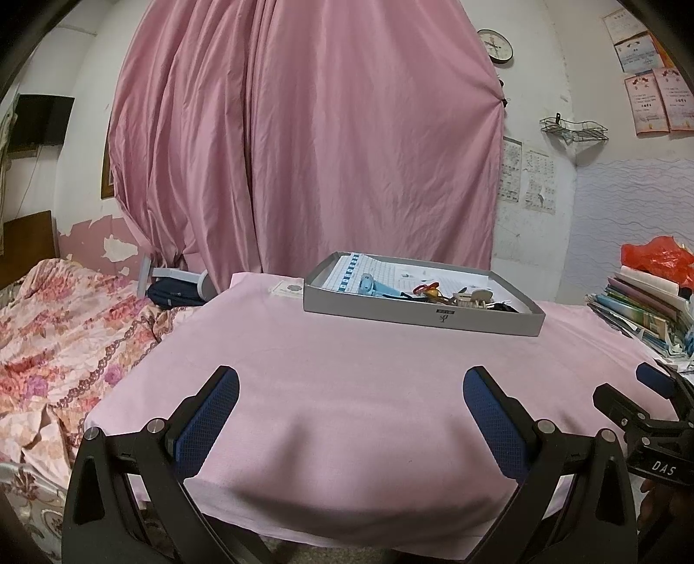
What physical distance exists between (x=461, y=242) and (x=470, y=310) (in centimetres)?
71.1

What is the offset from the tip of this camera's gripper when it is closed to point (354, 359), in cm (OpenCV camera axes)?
(0.5, 3.0, 12.2)

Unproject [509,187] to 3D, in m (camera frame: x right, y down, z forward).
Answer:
(0.676, -0.443, 0.909)

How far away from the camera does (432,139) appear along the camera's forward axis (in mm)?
791

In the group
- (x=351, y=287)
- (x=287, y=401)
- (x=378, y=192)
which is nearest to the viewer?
(x=287, y=401)

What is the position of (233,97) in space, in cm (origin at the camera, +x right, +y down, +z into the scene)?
(-40.8, -69.0, 69.1)

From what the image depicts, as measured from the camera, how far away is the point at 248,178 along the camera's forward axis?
0.817m

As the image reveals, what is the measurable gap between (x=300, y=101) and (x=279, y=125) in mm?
149

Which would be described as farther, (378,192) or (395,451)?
(378,192)

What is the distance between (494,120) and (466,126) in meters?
0.135

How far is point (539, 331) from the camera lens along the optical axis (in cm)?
31.1

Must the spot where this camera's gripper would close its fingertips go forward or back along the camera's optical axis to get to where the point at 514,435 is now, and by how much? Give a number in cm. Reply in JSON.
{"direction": "back", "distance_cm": 6.8}

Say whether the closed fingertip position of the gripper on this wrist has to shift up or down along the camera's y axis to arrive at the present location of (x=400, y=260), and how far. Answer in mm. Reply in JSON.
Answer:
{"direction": "up", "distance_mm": 102}

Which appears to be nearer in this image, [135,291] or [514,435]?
[514,435]

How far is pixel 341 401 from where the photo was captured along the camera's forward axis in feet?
0.639

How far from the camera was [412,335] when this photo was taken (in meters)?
0.306

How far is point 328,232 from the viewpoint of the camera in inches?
38.24

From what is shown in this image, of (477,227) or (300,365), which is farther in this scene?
(477,227)

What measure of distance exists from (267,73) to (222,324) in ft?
3.045

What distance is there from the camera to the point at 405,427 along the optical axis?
171mm

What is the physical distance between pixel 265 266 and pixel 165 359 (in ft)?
2.385

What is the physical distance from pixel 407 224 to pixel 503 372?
74.4cm

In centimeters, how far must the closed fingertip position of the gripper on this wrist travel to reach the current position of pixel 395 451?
7.8

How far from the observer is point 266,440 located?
0.489 ft

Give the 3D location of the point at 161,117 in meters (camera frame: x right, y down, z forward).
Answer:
(-0.824, -0.769, 0.756)

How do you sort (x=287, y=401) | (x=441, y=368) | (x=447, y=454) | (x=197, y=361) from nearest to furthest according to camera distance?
1. (x=447, y=454)
2. (x=287, y=401)
3. (x=197, y=361)
4. (x=441, y=368)

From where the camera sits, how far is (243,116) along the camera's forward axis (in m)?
0.754
